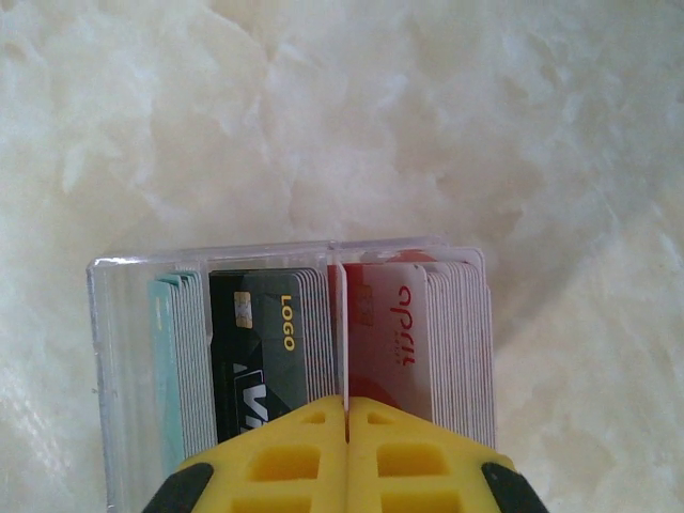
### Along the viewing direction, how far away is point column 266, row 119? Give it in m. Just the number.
0.169

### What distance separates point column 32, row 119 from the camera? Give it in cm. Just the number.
15.7

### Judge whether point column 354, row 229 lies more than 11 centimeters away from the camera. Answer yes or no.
Yes.

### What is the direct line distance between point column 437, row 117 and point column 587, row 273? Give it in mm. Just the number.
97

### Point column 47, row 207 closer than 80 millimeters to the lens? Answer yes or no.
No.

